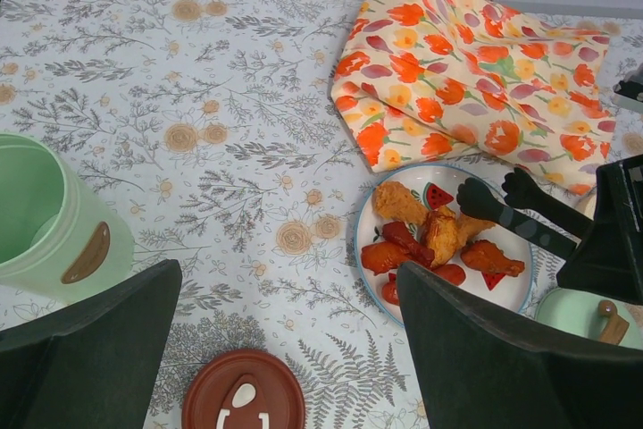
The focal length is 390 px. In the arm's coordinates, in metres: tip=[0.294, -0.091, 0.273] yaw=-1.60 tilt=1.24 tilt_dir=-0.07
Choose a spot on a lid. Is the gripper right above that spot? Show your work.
Lid: at (244, 395)
Spot straight below the gripper: (268, 328)
Offset right in the image ~ -0.021 m
Offset up in the image ~ -0.062 m
Image right, in the arm's axes = (cos(yaw), sin(yaw)) = (cos(-1.60), sin(-1.60)) = (-0.029, -1.000)
Image up, in the arm's axes = (-sin(yaw), cos(yaw)) = (1.000, -0.029)
Move = offset right * image right + offset up * image up = -0.021 * (-0.029, -1.000) + (-0.062) * (1.000, -0.029) = (-0.061, 0.023) m
New position = tip + move = (0.294, -0.091) + (-0.061, 0.023) = (0.233, -0.068) m
Distance to move = sqrt((-0.061)**2 + 0.023**2) = 0.065 m
Lined up (within 0.02 m)? 0.065 >= 0.02, so no
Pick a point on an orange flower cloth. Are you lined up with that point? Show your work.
Orange flower cloth: at (464, 79)
Spot straight below the gripper: (268, 328)
Offset right in the image ~ 0.227 m
Offset up in the image ~ 0.283 m
Image right, in the arm's axes = (cos(yaw), sin(yaw)) = (cos(-1.60), sin(-1.60)) = (-0.029, -1.000)
Image up, in the arm's axes = (-sin(yaw), cos(yaw)) = (1.000, -0.029)
Move = offset right * image right + offset up * image up = 0.227 * (-0.029, -1.000) + 0.283 * (1.000, -0.029) = (0.276, -0.235) m
New position = tip + move = (0.294, -0.091) + (0.276, -0.235) = (0.570, -0.326) m
Distance to move = sqrt(0.276**2 + (-0.235)**2) = 0.362 m
Lined up (within 0.02 m)? 0.362 >= 0.02, so no
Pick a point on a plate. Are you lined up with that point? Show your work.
Plate: at (509, 294)
Spot straight below the gripper: (268, 328)
Offset right in the image ~ 0.264 m
Offset up in the image ~ 0.036 m
Image right, in the arm's axes = (cos(yaw), sin(yaw)) = (cos(-1.60), sin(-1.60)) = (-0.029, -1.000)
Image up, in the arm's axes = (-sin(yaw), cos(yaw)) = (1.000, -0.029)
Move = offset right * image right + offset up * image up = 0.264 * (-0.029, -1.000) + 0.036 * (1.000, -0.029) = (0.028, -0.265) m
New position = tip + move = (0.294, -0.091) + (0.028, -0.265) = (0.322, -0.356) m
Distance to move = sqrt(0.028**2 + (-0.265)**2) = 0.266 m
Lined up (within 0.02 m)? 0.266 >= 0.02, so no
